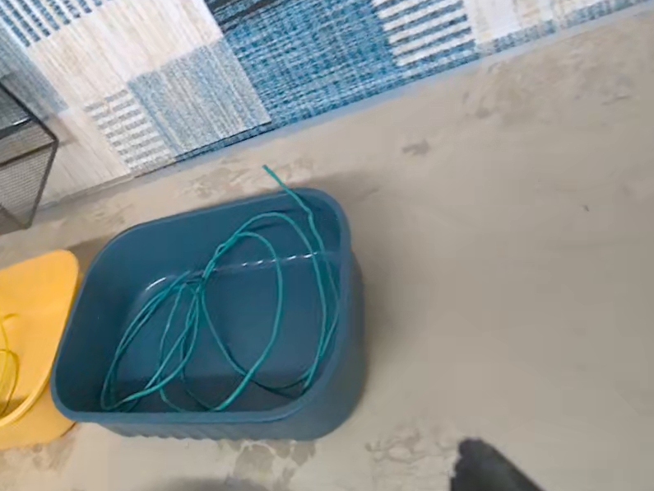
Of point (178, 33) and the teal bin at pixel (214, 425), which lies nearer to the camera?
teal bin at pixel (214, 425)

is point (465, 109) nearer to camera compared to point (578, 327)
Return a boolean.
false

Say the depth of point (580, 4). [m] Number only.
0.526

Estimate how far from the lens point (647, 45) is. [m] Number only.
0.472

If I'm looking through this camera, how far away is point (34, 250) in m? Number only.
0.646

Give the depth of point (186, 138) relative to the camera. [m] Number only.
0.633

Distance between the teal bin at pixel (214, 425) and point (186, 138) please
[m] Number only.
0.368

